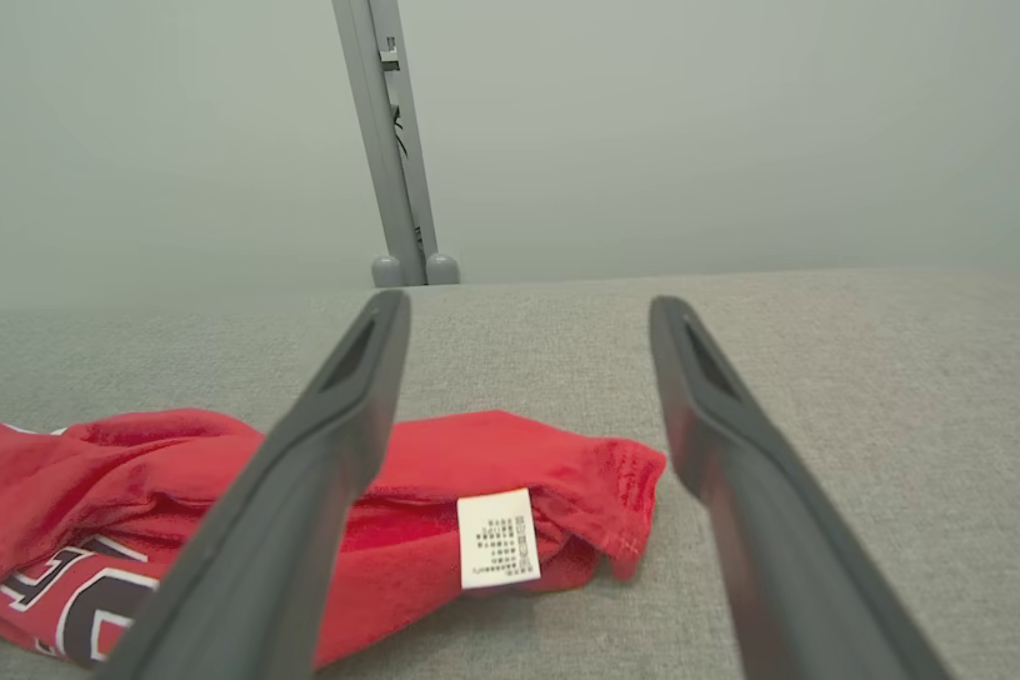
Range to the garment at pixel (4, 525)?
roughly 22.4 centimeters
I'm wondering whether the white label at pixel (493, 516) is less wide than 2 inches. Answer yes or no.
yes
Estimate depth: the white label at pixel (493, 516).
roughly 20.6 centimeters
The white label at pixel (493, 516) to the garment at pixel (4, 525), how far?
roughly 19.0 centimeters
